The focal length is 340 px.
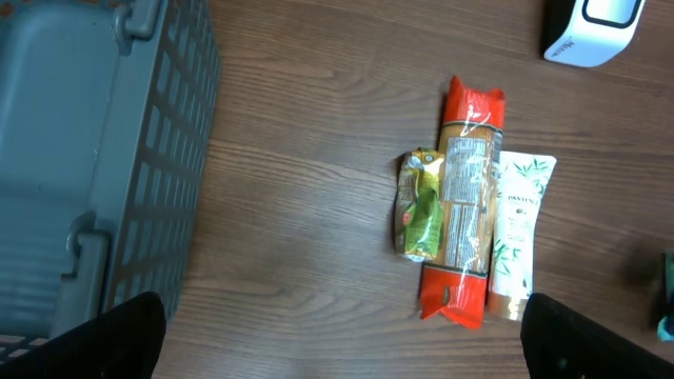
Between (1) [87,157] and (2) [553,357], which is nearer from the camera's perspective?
(2) [553,357]

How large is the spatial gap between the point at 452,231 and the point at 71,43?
504 millimetres

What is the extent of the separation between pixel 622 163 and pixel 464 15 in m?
0.310

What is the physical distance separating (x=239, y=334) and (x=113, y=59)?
0.364 meters

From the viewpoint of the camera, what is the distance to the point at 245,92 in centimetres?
43.9

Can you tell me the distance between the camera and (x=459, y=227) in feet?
1.343

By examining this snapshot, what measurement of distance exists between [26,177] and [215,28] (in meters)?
0.279

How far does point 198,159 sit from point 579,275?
508mm

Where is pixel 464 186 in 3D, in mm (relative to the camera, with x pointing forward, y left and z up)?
(414, -153, 4)

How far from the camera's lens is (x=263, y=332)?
41.5 cm

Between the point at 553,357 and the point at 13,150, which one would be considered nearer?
the point at 553,357

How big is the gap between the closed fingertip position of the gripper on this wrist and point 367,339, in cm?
36.6

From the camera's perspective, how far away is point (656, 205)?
19.01 inches

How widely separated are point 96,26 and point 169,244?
0.997 ft

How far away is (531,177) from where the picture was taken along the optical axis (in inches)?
17.10

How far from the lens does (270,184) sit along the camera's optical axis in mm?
431

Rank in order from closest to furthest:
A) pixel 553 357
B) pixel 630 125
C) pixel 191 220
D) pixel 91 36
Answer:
1. pixel 553 357
2. pixel 191 220
3. pixel 91 36
4. pixel 630 125

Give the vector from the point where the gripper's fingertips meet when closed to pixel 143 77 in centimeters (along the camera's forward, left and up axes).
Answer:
(7.7, 9.8, 9.1)

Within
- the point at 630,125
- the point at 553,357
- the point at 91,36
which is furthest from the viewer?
the point at 630,125

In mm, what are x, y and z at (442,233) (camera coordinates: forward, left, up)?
(413, -126, -52)

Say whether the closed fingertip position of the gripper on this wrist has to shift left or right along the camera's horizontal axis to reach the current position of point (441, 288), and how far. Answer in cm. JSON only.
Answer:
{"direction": "right", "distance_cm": 12.3}

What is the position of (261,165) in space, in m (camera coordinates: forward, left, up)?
(0.432, 0.097, 0.031)

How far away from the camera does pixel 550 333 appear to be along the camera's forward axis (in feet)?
0.253

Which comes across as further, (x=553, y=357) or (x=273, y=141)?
(x=273, y=141)

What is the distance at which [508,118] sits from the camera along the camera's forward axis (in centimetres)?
47.2

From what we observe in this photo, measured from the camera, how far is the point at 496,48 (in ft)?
1.576

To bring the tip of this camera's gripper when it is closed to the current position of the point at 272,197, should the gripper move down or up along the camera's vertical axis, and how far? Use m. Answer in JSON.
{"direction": "up", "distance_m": 0.025}
